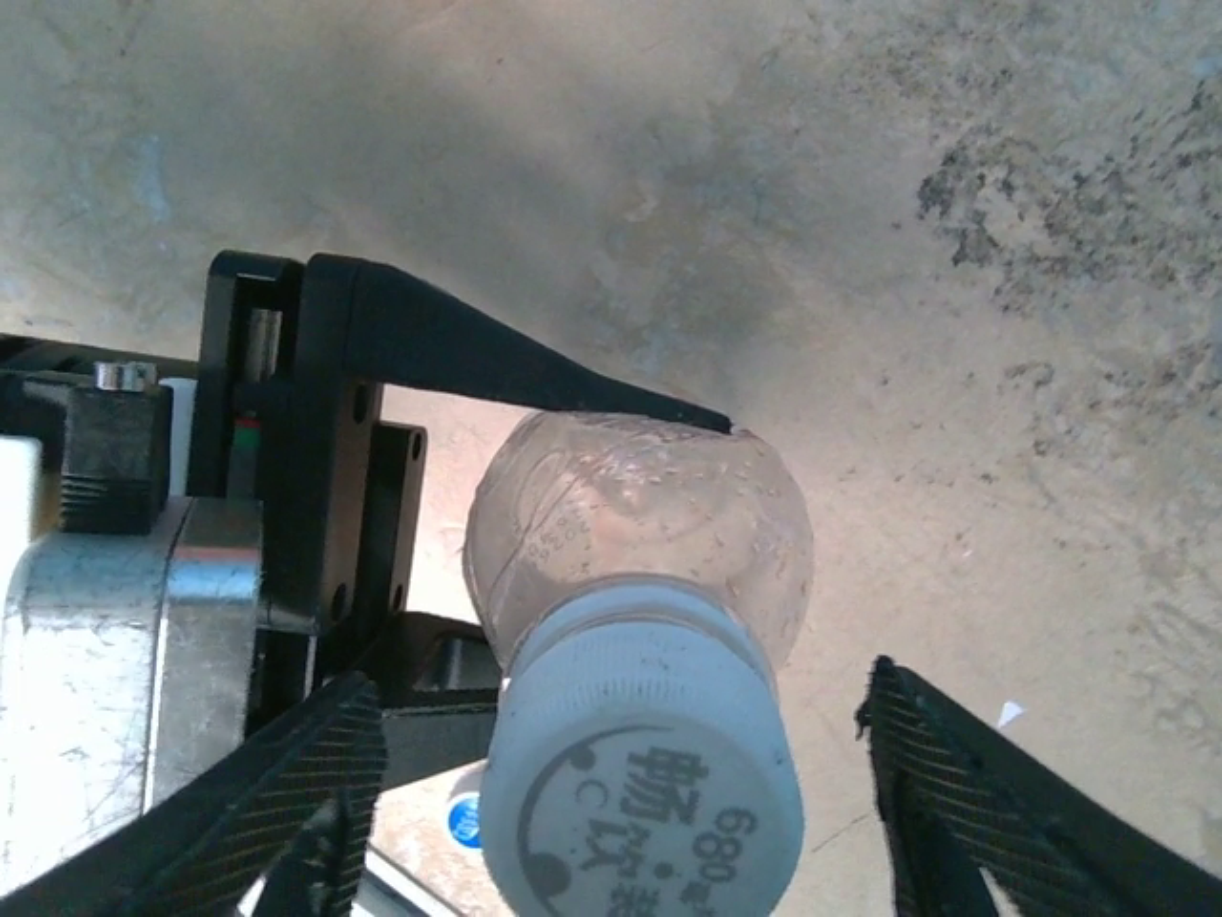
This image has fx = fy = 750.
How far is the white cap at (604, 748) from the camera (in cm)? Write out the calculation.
True size ≈ 2.7 cm
Edges: (491, 748), (789, 748)
Size in pixels = 789 - 491 = 298 px
Depth = focal length × true size / size in pixels = 750 × 2.7 / 298 = 6.8 cm
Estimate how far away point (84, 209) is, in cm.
32.0
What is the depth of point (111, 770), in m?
0.076
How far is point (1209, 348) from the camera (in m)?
0.316
